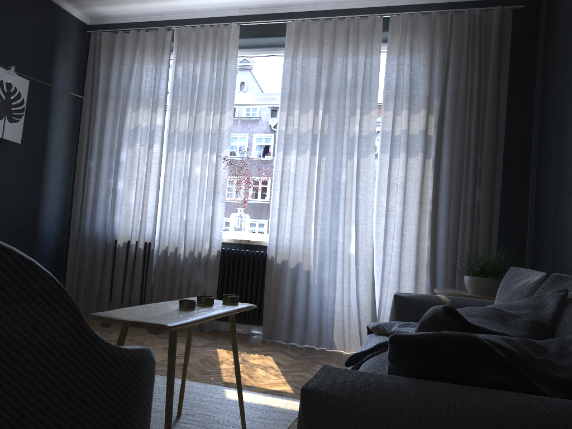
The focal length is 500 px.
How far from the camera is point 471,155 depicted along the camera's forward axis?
12.4 ft

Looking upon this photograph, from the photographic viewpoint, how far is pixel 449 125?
3906 millimetres

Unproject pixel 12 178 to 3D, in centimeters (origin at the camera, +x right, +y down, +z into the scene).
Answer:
(-242, -39, 439)

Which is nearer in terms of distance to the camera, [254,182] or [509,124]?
[509,124]

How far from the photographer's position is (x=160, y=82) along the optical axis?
4711mm

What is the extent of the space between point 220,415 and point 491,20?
349cm

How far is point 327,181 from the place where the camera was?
13.6 ft

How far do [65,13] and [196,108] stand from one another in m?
1.74

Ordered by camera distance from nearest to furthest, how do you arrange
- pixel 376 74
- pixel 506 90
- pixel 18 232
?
pixel 506 90 → pixel 376 74 → pixel 18 232

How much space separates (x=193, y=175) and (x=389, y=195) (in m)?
1.76

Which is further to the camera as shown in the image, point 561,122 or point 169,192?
point 169,192

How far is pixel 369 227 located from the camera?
4002 millimetres

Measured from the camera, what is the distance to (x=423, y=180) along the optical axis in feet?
12.8

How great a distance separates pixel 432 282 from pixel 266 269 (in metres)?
1.37

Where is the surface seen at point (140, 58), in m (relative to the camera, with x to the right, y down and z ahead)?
(-1.40, -1.57, 4.75)

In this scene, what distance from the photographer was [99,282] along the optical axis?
474 centimetres

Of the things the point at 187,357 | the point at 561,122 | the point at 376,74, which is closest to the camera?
the point at 187,357

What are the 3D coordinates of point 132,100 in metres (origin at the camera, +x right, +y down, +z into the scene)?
(-1.48, -1.18, 4.79)

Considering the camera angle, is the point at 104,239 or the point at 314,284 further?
the point at 104,239

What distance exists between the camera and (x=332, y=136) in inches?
164

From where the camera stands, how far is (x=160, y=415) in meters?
2.24

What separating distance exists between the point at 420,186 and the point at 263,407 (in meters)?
2.24

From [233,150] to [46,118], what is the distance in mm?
1797
